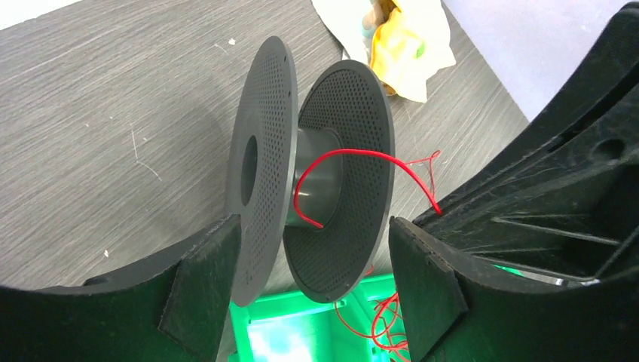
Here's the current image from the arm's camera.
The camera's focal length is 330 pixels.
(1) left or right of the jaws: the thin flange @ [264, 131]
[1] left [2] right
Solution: 1
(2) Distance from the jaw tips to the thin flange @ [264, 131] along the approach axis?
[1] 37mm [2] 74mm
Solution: 2
